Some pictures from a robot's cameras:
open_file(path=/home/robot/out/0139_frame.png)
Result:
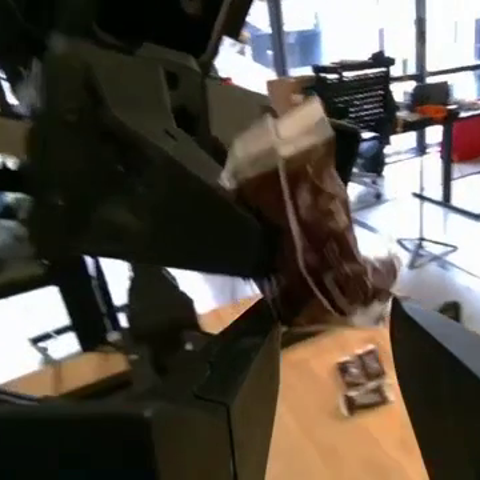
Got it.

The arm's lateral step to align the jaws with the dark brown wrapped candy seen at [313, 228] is 0.8 centimeters left.
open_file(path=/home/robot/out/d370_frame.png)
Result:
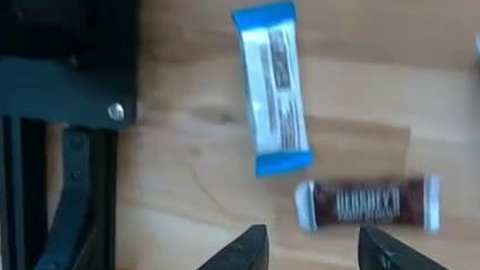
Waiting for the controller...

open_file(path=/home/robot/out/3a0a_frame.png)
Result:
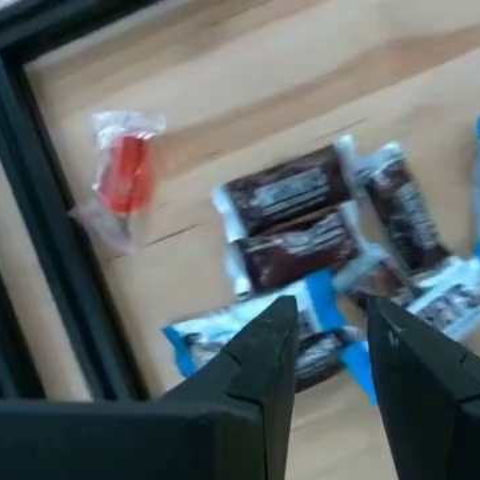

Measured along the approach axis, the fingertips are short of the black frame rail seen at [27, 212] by 11.8 centimeters.
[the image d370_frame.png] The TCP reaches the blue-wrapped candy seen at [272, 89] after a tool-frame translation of 1.7 centimeters left, 3.3 centimeters up and 10.9 centimeters forward.
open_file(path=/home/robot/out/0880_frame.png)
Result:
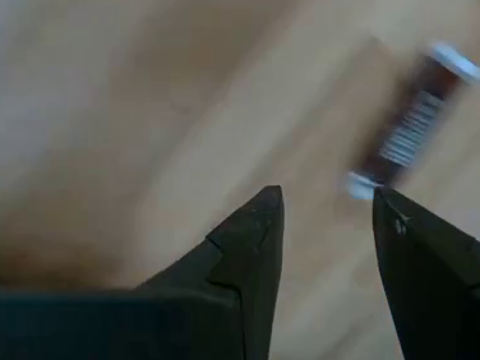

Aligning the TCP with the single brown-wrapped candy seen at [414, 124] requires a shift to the right.
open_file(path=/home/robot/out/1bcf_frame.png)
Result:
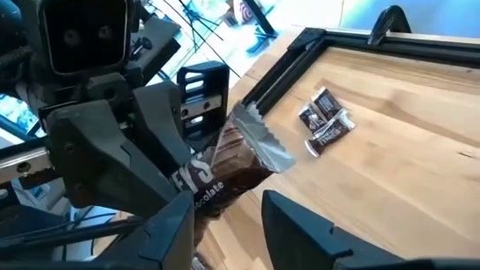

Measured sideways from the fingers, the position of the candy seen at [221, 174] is 0.5 centimeters left.
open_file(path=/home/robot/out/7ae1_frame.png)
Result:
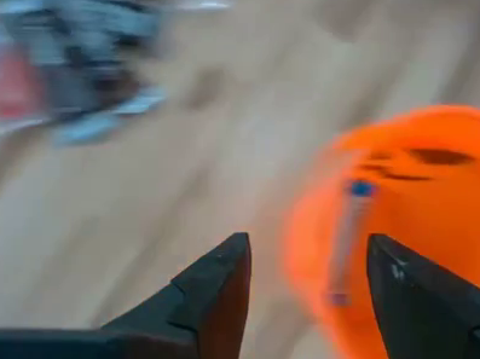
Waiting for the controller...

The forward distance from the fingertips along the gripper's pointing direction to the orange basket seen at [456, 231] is 13.2 centimeters.
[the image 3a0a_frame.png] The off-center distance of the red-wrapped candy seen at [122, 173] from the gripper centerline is 10.7 centimeters left.
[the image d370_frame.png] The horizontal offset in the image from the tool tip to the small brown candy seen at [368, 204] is 3.8 centimeters right.
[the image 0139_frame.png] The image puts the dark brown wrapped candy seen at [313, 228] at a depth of 8.5 centimeters.
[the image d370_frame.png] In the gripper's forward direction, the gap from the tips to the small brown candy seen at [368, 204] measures 9.9 centimeters.
